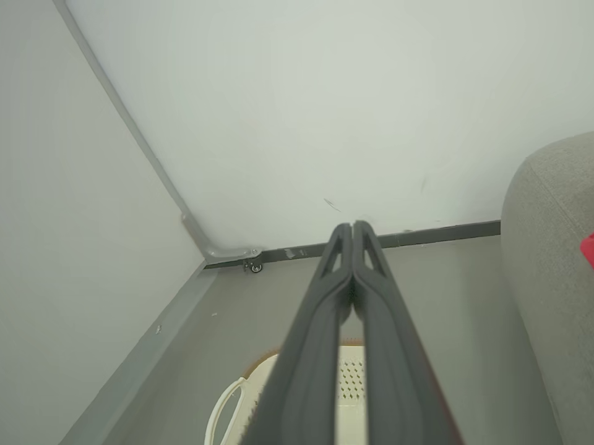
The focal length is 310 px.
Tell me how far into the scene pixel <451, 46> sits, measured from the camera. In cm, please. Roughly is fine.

60 cm, roughly.

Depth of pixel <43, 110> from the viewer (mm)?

Estimated at 763 mm.

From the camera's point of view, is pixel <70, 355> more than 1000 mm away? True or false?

False

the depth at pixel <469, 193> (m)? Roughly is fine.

I'd say 0.74 m.

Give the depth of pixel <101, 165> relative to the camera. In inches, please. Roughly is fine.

Estimated at 34 in.

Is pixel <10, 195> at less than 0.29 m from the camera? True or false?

False

